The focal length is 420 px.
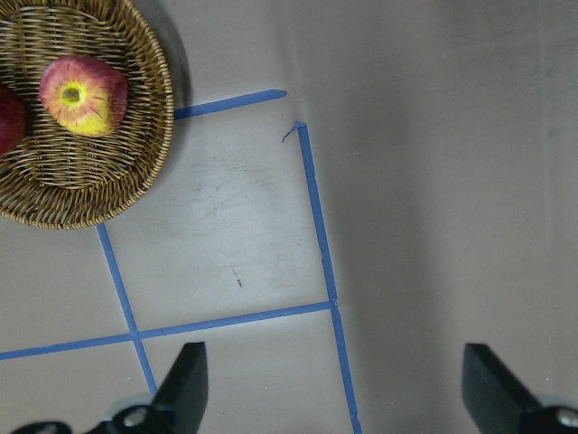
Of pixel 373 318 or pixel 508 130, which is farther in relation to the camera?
pixel 373 318

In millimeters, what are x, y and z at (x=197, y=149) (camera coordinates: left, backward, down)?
(98, -427, -68)

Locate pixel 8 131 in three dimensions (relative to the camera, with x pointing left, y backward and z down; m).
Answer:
(0.261, -0.381, -0.078)

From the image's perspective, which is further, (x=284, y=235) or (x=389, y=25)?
(x=284, y=235)

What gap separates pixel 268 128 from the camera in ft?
1.38

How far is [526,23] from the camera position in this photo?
15.42 inches

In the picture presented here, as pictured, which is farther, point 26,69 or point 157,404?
point 26,69

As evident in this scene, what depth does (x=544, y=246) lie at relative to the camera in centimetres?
44.4

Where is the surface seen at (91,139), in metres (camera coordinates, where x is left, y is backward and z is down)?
(0.201, -0.417, -0.076)

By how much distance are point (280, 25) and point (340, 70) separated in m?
0.07

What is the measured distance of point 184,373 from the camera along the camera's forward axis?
0.12 meters

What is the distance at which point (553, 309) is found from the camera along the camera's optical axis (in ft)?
1.51

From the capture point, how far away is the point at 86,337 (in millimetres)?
485

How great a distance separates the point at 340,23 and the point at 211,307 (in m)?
0.33

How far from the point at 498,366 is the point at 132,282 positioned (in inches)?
16.45

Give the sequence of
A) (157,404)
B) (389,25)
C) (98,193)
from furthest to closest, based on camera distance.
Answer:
(98,193) > (389,25) > (157,404)

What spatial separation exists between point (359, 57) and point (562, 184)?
24.5 cm

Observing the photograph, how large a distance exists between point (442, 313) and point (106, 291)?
1.237 ft

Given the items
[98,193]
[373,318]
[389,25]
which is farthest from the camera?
[373,318]

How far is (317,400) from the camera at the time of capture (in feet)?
1.64

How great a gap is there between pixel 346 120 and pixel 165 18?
0.20 metres

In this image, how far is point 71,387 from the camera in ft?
1.65

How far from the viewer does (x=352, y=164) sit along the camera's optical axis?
1.400ft
